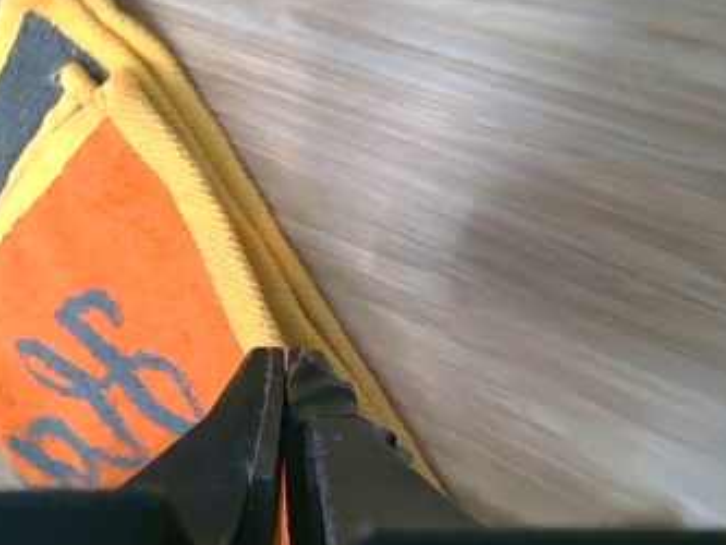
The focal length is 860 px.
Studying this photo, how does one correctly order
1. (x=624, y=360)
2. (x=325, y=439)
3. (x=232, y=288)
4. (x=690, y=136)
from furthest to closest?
1. (x=232, y=288)
2. (x=624, y=360)
3. (x=690, y=136)
4. (x=325, y=439)

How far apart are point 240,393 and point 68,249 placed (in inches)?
4.02

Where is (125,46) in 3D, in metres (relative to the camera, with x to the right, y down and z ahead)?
(-0.051, -0.049, 0.180)

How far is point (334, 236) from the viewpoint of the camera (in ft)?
0.584

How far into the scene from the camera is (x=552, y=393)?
0.538 ft

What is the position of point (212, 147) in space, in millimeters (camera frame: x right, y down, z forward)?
(-32, -27, 181)

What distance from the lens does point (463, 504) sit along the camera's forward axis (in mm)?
187

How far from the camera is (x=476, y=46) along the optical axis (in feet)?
0.479

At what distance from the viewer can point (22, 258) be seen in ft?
0.704

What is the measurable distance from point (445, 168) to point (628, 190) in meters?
0.033

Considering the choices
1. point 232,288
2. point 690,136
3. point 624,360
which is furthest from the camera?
point 232,288

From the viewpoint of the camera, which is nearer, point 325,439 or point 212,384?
point 325,439

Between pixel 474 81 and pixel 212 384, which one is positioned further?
pixel 212 384

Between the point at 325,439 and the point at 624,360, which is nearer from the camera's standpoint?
the point at 325,439

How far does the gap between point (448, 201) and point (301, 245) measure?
3.8cm

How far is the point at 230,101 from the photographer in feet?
0.589

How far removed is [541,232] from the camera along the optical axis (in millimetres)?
153

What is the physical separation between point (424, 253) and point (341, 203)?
0.066ft

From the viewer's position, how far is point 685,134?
0.134 meters

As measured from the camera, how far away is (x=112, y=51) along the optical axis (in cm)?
18.0

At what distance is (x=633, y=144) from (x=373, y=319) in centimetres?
6.6

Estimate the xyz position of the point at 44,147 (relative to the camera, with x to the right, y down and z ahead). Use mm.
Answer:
(-76, -30, 198)

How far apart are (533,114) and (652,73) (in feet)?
0.067
